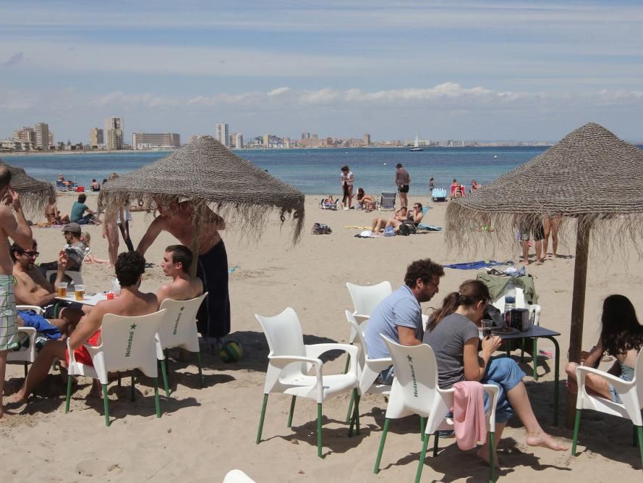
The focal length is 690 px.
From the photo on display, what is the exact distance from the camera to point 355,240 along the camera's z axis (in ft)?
50.5

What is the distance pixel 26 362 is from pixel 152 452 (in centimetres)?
158

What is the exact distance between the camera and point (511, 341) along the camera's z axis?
21.4 feet

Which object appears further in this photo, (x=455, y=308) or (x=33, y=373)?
(x=33, y=373)

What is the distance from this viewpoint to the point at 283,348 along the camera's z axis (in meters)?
4.88

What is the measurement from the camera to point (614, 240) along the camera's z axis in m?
4.56

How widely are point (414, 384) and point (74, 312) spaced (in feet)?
9.73

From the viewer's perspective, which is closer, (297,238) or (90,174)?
(297,238)

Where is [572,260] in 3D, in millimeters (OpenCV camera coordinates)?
(4468, 335, 12441)

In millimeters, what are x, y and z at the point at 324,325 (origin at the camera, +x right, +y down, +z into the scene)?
(33, 979, 8103)

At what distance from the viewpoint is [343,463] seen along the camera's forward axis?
4417 mm

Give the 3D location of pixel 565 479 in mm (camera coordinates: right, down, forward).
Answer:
(1449, 1411, 4141)

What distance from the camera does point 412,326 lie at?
4.53 metres

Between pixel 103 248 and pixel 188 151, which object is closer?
pixel 188 151

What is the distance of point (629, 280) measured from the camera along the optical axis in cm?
1058

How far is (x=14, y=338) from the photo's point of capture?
4.93 metres

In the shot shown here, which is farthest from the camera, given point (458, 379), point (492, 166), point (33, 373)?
point (492, 166)

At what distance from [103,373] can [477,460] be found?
2610 mm

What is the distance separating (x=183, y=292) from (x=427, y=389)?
2.48m

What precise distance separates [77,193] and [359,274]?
23.2 metres

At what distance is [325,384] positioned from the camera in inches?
187

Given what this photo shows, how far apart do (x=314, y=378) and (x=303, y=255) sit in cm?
840

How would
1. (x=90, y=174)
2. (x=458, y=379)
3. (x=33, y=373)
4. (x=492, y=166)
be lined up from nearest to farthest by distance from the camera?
(x=458, y=379) → (x=33, y=373) → (x=90, y=174) → (x=492, y=166)
